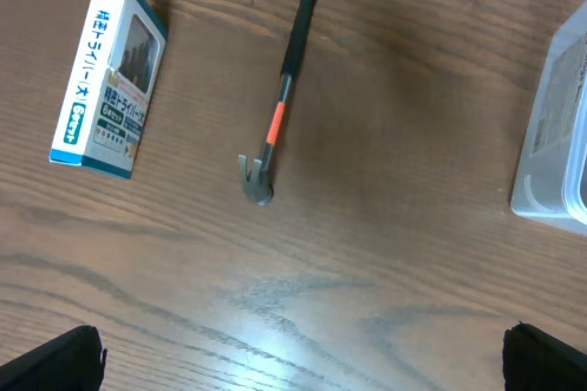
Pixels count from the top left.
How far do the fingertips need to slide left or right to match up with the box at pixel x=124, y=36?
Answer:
13.1 centimetres to the left, approximately.
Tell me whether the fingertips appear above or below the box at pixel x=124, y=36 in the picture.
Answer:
In the picture, the fingertips are below the box at pixel x=124, y=36.
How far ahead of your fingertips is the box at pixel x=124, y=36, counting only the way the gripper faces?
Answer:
Around 21.7 centimetres to go.
